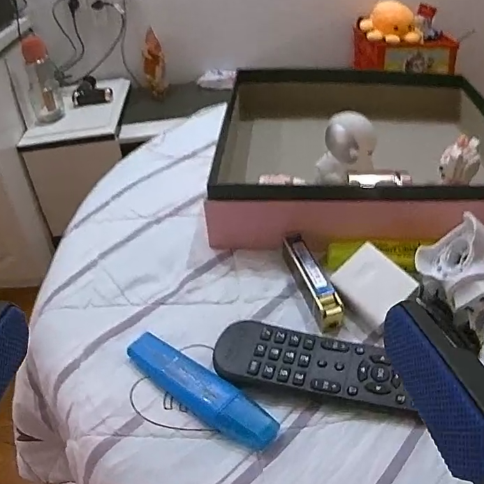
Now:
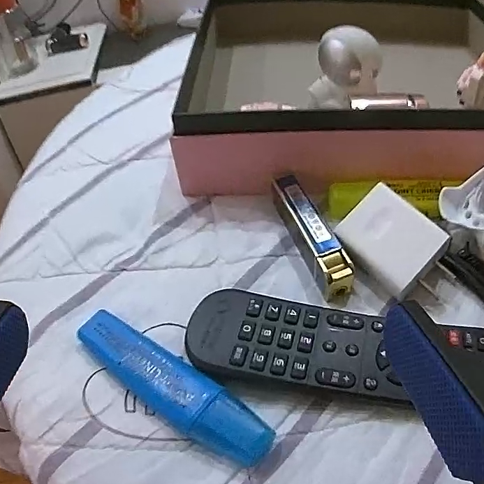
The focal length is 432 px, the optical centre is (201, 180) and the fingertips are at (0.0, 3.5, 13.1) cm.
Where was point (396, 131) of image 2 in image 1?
[384, 202]
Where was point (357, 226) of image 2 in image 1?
[348, 275]
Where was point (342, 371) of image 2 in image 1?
[331, 381]
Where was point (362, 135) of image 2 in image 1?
[357, 205]
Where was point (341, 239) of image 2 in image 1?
[334, 285]
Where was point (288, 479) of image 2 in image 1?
[289, 461]
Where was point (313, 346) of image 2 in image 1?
[310, 362]
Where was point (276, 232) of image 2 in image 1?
[285, 279]
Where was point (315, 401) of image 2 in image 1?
[310, 404]
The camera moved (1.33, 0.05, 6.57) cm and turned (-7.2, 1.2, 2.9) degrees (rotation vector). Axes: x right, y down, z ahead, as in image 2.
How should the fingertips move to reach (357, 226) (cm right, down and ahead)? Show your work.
In image 1: (348, 275)
Lens distortion: too large to triangulate
Depth by eye ≈ 20.9 cm
Right of the camera ≈ 8.0 cm
Down from the camera ≈ 2.4 cm
From the fingertips = (right, down, depth) - fingertips = (8.0, 2.4, 20.9) - (0.0, 3.5, 13.1) = (8.0, -1.1, 7.8) cm
Would closing now pinch that exact spot? no
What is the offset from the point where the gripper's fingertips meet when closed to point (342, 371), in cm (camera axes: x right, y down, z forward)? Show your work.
In image 1: (331, 381)
Lens distortion: too large to triangulate
Depth by eye ≈ 16.1 cm
Right of the camera ≈ 5.9 cm
Down from the camera ≈ 8.0 cm
From the fingertips = (right, down, depth) - fingertips = (5.9, 8.0, 16.1) - (0.0, 3.5, 13.1) = (5.9, 4.5, 3.0) cm
Would closing now pinch that exact spot? no
